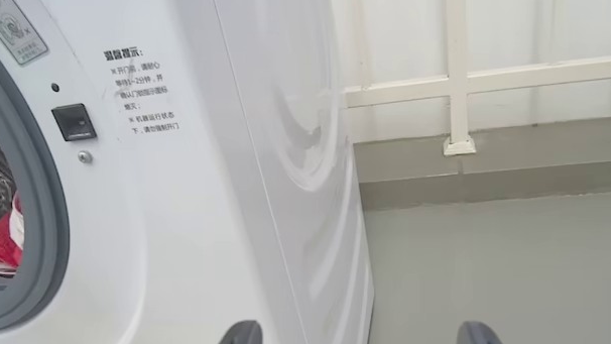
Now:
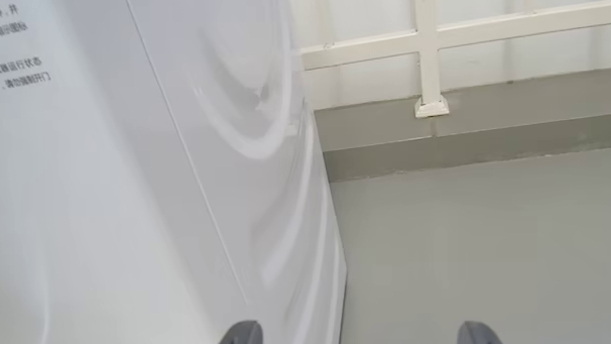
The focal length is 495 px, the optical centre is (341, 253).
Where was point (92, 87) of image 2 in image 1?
[208, 135]
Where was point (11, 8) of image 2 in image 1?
[158, 76]
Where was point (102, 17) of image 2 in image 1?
[217, 83]
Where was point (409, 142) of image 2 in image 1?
[437, 178]
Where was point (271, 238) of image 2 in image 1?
[317, 258]
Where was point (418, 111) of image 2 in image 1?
[447, 149]
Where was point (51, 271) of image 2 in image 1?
[151, 274]
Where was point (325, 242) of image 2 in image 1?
[358, 265]
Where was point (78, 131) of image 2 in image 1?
[192, 167]
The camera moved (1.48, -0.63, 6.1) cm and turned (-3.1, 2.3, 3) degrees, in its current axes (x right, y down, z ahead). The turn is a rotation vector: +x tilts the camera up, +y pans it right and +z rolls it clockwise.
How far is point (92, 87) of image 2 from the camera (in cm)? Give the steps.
In image 1: (208, 135)
Lens distortion: small
With the camera's turn undone = (208, 135) rotated by (3.1, -2.3, -3) degrees = (177, 113)
Shift in x = 177 - 92 = 85 px
Pixels from centre = 177 - 341 = -164 px
Depth = (focal length * move right - pixels from centre * move ahead) / shift = (495 * 1.48 - (-164) * 6.1) / 85 = (732.6 - (-1000.4)) / 85 = 1733 / 85 = 20.4 cm
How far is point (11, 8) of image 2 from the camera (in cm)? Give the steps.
In image 1: (158, 76)
Lens distortion: too large to triangulate
Depth by eye ≈ 18.0 cm
